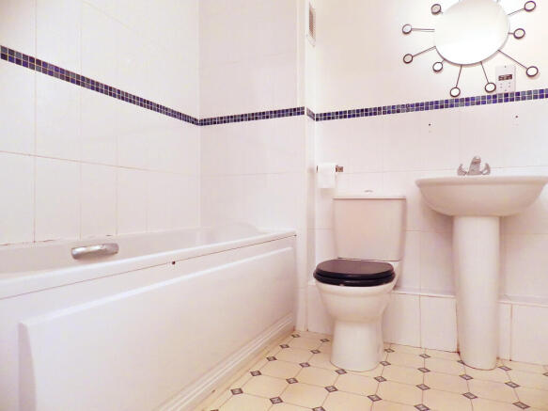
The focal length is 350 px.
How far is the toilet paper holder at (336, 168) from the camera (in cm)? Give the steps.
Edge pixels: (316, 168), (343, 168)
Real size ≈ 16.8 cm
Size in pixels = 343 − 316 = 27 px
Depth = focal length × real size ÷ size in pixels = 350 × 16.8 ÷ 27 = 217.8 cm
